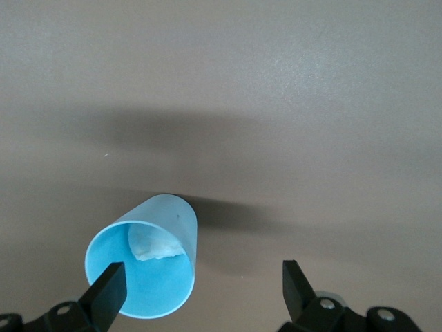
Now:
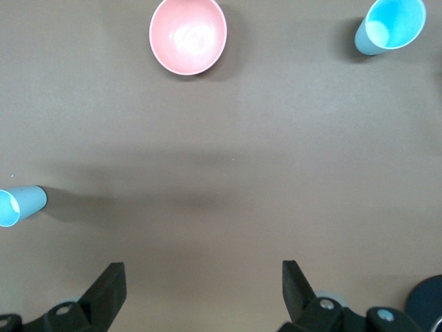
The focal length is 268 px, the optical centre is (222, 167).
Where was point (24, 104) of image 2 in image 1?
out of view
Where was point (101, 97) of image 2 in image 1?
out of view
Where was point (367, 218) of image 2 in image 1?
[357, 283]
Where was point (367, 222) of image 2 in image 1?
[355, 289]
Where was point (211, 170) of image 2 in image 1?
[60, 176]
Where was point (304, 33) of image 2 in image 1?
out of view
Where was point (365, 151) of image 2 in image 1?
[369, 158]
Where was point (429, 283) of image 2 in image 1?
out of view
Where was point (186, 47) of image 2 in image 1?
out of view
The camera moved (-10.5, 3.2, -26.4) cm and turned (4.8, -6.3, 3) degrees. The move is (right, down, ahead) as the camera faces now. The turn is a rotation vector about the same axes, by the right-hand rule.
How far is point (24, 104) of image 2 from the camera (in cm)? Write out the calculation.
Match in image 1: out of view, so can't triangulate
Estimated depth ~ 57.4 cm
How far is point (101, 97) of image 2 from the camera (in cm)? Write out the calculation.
Match in image 1: out of view, so can't triangulate
Estimated depth ~ 54.5 cm
